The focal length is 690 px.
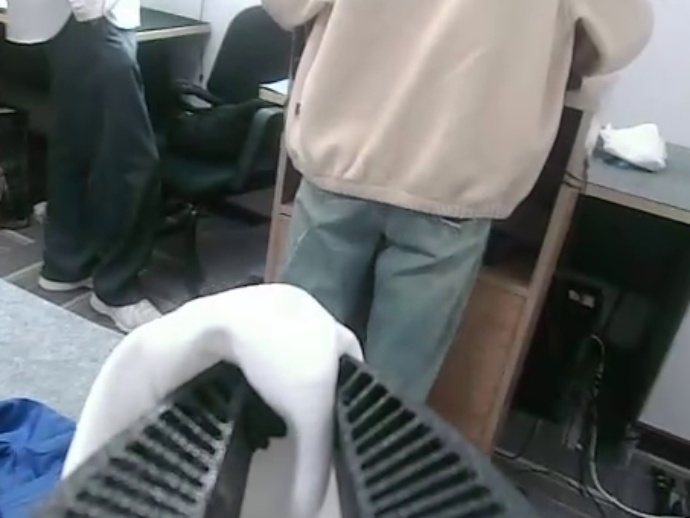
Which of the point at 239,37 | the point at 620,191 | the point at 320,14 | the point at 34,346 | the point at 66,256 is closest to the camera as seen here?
the point at 34,346

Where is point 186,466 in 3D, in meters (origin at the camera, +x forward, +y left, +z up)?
(0.095, 0.022, -0.028)

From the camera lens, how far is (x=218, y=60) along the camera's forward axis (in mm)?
2238

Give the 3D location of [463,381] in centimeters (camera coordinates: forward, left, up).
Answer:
(142.9, -24.3, -25.1)

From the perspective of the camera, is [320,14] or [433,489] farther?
[320,14]

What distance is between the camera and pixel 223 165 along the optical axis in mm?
2053

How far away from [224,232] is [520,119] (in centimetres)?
151.5

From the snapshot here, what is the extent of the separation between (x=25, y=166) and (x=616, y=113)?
6.152 feet

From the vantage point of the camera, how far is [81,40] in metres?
1.600

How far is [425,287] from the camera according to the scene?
3.770 ft

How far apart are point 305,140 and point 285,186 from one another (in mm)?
295

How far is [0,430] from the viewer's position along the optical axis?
0.569 m

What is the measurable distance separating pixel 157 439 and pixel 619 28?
3.455 feet

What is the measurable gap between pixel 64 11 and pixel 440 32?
1.004m

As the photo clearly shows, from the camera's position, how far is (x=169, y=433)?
0.100 meters

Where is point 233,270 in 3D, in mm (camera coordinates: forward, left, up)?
(2177, 351, -36)

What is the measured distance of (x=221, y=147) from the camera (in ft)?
6.772

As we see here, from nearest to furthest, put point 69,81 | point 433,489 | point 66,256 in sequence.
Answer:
point 433,489
point 69,81
point 66,256

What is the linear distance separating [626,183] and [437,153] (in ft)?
1.721

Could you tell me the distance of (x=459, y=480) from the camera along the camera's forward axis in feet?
0.308

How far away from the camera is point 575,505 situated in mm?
1595

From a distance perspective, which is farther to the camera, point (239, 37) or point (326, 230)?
point (239, 37)
